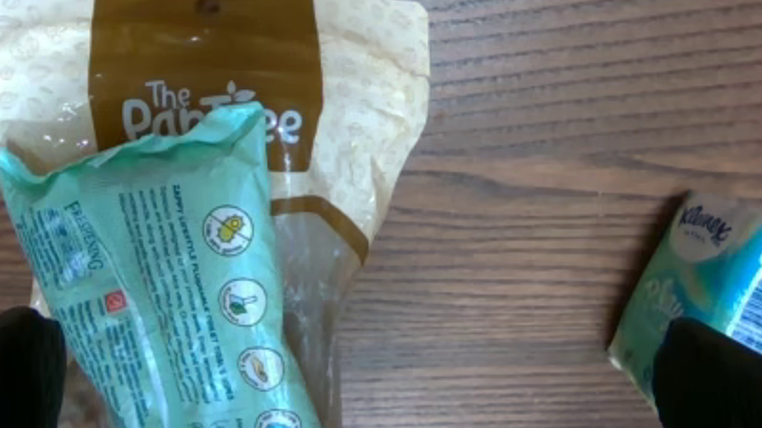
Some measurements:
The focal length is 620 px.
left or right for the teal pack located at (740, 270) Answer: right
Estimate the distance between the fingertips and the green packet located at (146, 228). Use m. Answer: 0.082 metres
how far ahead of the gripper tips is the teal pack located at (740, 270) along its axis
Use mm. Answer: 84 millimetres
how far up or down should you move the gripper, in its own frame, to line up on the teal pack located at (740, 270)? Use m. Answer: down 0.054 metres
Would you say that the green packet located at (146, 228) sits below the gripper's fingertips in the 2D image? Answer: no
